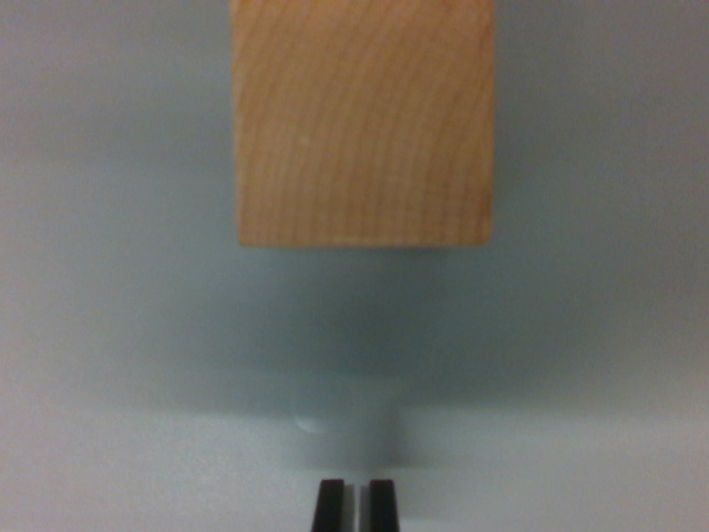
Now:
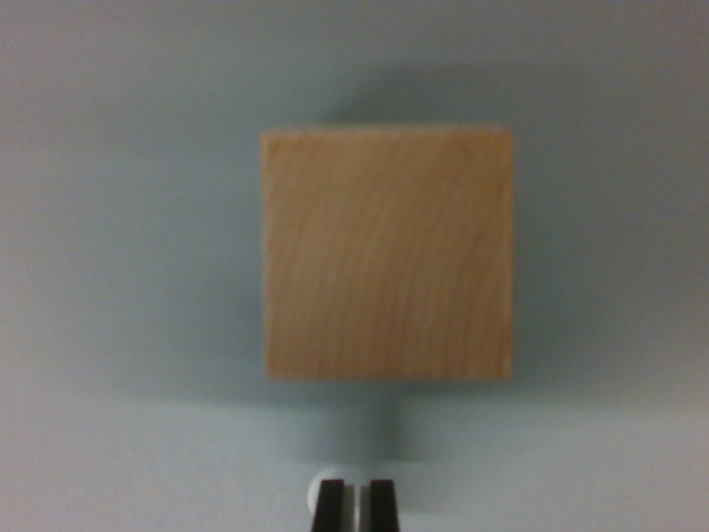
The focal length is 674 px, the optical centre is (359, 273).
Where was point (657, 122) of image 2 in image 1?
[644, 15]
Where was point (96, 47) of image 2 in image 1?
out of view
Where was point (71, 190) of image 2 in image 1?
[44, 84]
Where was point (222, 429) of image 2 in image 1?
[200, 334]
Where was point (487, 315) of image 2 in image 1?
[467, 177]
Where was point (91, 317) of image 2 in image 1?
[65, 217]
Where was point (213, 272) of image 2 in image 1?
[190, 170]
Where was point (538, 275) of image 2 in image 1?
[524, 174]
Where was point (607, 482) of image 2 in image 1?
[595, 388]
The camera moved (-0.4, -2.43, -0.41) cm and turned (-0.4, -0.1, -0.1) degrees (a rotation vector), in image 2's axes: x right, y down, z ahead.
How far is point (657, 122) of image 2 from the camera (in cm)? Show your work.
Match in image 1: (644, 15)
Lens distortion: small
With the camera's turn undone = (644, 15) rotated by (0.4, 0.1, 0.1) degrees = (647, 10)
Disparity in y = 10 - 122 = -112 px
Pixels from centre = 10 - 273 = -263 px
Depth = (focal length * move down - pixels from centre * move ahead) / disparity = (674 * (-2.43) - (-263) * (-0.41)) / (-112) = (-1637.82 - 107.83) / (-112) = -1745.65 / (-112) = 15.6 cm
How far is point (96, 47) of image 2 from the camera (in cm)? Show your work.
Match in image 1: out of view, so can't triangulate
Depth by eye ≈ 15.4 cm
